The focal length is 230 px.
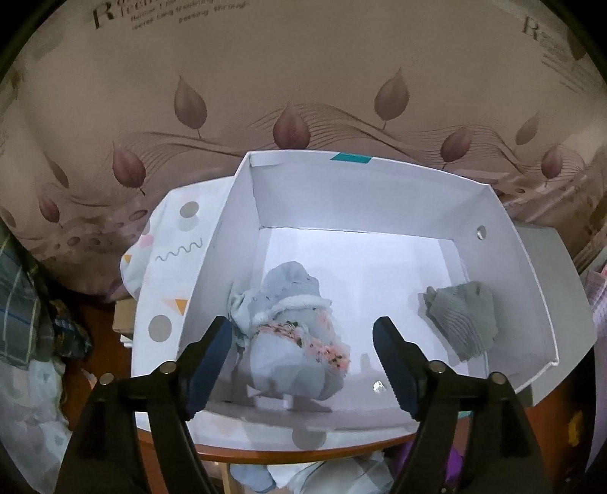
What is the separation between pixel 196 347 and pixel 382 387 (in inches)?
7.52

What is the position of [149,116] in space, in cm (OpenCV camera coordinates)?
(-23.1, -21.4, 24.8)

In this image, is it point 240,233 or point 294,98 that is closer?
point 240,233

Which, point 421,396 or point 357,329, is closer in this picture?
point 421,396

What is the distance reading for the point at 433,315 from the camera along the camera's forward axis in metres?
0.230

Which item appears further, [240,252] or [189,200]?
[189,200]

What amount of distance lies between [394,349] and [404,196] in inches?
8.48

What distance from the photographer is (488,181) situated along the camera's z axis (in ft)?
1.242

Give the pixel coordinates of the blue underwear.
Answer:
[292, 342]

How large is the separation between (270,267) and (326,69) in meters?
0.269

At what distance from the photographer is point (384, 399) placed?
0.619 feet

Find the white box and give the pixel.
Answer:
(531,289)

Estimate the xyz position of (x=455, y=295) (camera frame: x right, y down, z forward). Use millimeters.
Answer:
(167, 40, 215)

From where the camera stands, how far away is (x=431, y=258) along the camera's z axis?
28.4 cm

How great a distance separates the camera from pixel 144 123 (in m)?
0.254

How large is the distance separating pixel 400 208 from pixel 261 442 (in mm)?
297

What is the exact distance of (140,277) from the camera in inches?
14.68

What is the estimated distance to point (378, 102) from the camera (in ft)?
0.898

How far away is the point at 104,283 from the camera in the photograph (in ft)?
1.635
